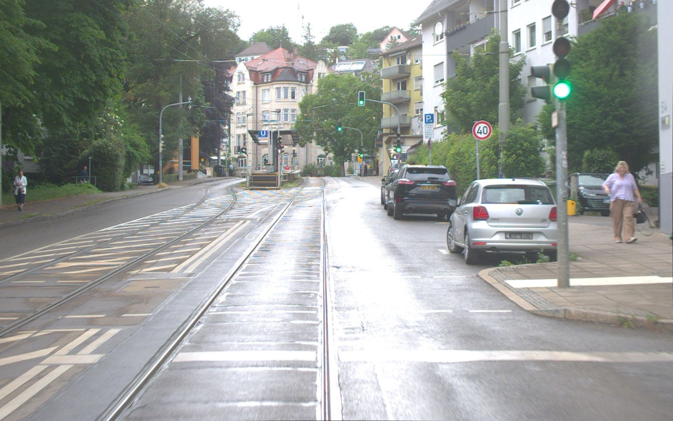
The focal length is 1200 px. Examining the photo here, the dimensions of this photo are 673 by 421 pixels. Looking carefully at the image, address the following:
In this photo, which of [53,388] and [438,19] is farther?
[438,19]

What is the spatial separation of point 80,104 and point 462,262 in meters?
39.0

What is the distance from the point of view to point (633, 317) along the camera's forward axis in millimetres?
13112

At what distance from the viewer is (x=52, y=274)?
67.3 feet

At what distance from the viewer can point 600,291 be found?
16.1 m

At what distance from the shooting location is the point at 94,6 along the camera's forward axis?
47967 millimetres

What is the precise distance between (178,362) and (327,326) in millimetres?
2623

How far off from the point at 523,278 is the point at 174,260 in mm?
7800

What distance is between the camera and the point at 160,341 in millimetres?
12398

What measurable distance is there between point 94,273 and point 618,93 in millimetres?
28096

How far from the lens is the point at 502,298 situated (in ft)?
52.5

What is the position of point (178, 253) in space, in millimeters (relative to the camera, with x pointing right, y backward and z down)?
(-3289, -25332, 985)

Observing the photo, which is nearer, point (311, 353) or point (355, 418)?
point (355, 418)

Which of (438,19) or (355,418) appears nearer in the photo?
(355,418)

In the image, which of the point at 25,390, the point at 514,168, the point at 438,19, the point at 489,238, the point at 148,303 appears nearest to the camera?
the point at 25,390

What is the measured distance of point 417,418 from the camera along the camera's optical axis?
8181 millimetres

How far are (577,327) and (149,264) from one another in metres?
11.3

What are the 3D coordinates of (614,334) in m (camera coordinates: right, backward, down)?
(2.91, -12.45, 1.32)

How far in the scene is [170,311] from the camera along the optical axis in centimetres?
1478

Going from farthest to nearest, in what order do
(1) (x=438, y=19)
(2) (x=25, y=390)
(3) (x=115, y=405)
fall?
(1) (x=438, y=19)
(2) (x=25, y=390)
(3) (x=115, y=405)

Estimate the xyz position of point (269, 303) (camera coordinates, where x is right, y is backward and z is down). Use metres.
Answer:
(-0.83, -15.49, 1.25)

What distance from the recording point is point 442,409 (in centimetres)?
849

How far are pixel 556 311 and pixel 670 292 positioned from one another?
7.73ft
